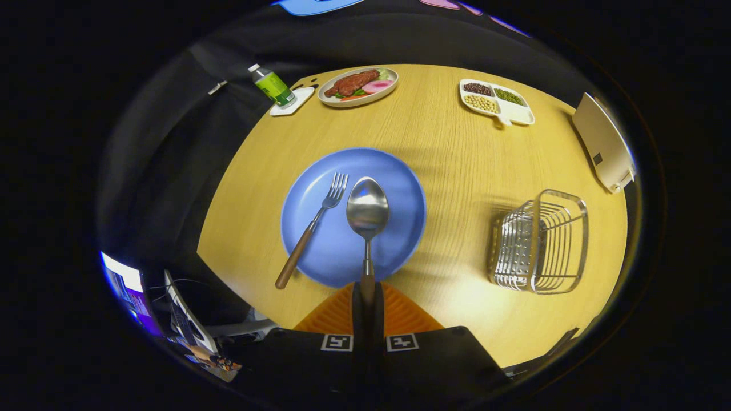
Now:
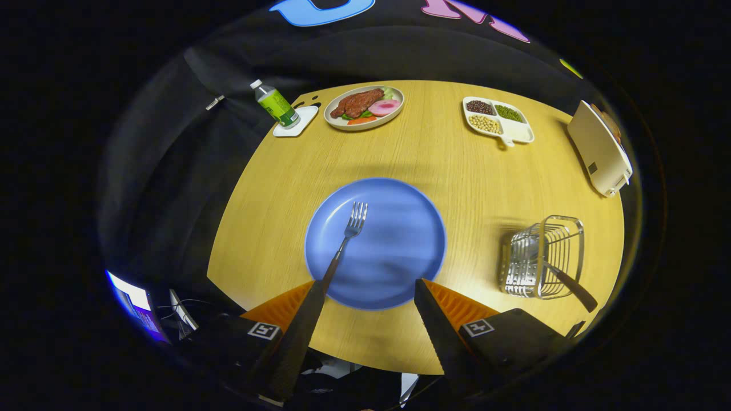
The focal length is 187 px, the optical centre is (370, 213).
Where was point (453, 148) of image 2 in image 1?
[444, 124]
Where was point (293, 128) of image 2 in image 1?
[288, 107]
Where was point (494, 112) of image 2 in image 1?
[493, 94]
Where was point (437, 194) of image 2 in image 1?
[422, 168]
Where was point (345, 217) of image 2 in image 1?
[324, 188]
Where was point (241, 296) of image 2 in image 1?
[225, 273]
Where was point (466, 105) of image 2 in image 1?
[463, 86]
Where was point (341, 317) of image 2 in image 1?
[313, 294]
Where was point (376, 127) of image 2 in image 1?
[367, 104]
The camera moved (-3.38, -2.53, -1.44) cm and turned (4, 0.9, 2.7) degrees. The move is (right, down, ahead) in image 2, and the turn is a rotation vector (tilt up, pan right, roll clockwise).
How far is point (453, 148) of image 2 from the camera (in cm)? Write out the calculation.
Match in image 1: (444, 124)
Lens distortion: too large to triangulate
Depth by eye ~ 28.8 cm
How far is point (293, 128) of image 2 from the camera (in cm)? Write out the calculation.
Match in image 1: (288, 107)
Lens distortion: too large to triangulate
Depth by eye ~ 43.3 cm
